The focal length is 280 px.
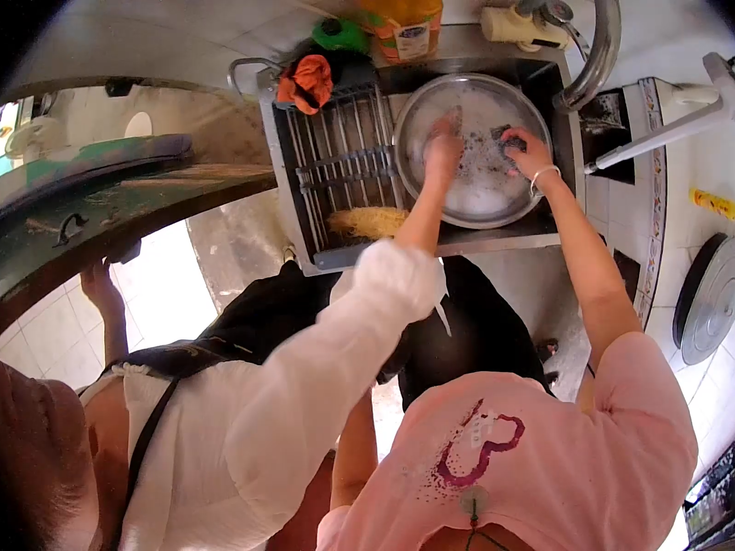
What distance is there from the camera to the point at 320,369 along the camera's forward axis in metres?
0.237

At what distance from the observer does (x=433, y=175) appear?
1.298ft

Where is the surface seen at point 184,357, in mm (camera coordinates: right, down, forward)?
(-231, 97, 289)

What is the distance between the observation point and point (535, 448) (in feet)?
0.560

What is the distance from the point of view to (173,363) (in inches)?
10.50

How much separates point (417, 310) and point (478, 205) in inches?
14.75

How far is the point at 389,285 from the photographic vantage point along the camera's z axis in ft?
1.019

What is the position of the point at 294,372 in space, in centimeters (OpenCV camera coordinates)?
(-6.4, 8.3, 23.0)

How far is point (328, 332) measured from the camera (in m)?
0.281

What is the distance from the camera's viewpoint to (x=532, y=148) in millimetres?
383

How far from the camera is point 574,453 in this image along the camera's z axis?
141mm

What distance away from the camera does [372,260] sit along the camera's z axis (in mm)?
331

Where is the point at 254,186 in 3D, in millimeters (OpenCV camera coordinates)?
(-315, -248, 718)
